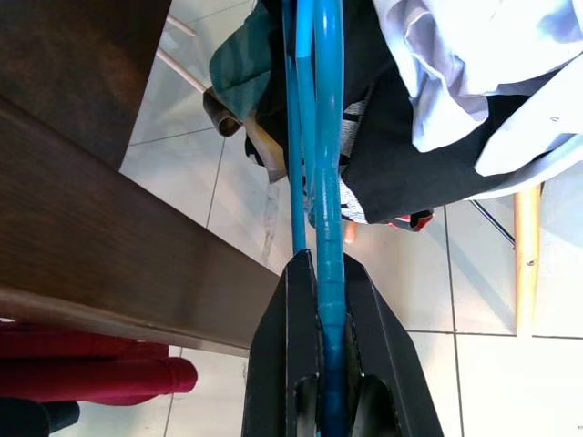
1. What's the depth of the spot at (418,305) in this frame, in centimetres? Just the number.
68.3
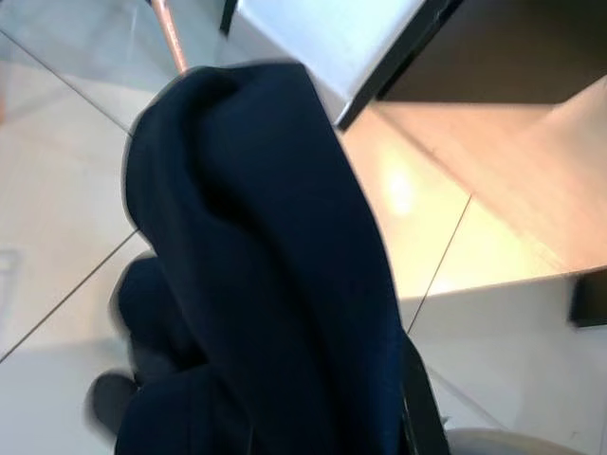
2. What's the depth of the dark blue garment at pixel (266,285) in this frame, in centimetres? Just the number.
7.0
